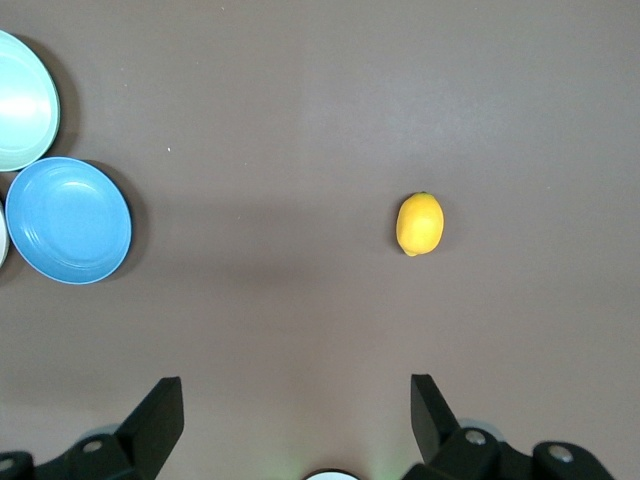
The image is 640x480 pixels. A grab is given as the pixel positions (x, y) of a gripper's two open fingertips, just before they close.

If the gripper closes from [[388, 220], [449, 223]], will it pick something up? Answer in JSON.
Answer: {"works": true}

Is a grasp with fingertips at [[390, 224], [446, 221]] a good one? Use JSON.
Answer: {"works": true}

